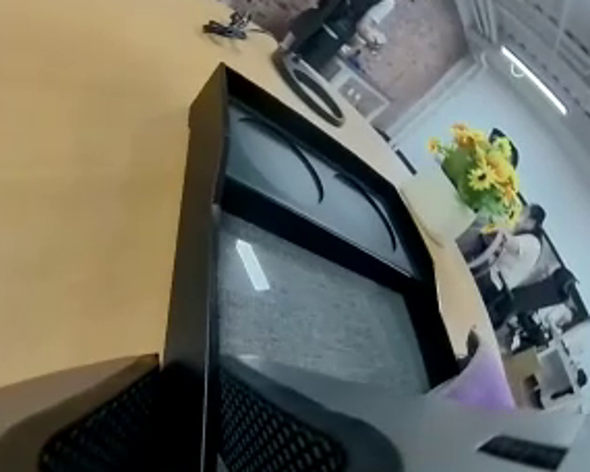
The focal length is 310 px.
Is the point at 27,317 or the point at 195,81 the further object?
the point at 195,81

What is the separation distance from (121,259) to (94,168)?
0.171 ft

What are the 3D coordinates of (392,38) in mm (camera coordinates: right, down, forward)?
(1361, -2409, 3620)

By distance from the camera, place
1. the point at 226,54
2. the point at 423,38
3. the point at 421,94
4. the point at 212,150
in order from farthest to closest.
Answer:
the point at 421,94 > the point at 423,38 > the point at 226,54 > the point at 212,150

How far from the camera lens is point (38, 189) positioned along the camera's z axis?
0.337 feet

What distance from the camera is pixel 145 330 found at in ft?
0.375

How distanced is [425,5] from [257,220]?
182.39 inches

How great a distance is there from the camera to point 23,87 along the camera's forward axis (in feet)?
0.384

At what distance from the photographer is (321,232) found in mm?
199

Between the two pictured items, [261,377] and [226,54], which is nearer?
[261,377]

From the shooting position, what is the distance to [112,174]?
0.138 m

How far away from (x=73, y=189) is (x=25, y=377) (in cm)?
8.5

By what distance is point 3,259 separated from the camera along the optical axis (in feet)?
0.266

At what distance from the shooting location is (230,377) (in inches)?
3.95

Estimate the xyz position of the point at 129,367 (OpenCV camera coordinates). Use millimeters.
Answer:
(-52, 46, 91)

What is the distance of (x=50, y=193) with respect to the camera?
0.351 feet

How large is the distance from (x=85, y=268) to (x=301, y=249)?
12.5 cm
